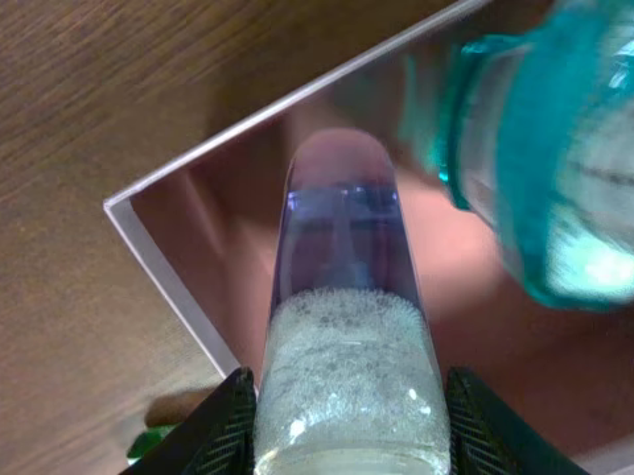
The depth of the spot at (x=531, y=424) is 204 mm.
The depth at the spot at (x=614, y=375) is 202 mm.
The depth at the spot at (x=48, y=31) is 222 mm.
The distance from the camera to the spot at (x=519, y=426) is 63 mm.
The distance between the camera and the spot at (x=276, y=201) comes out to 236 mm.
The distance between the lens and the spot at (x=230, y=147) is 229 mm.
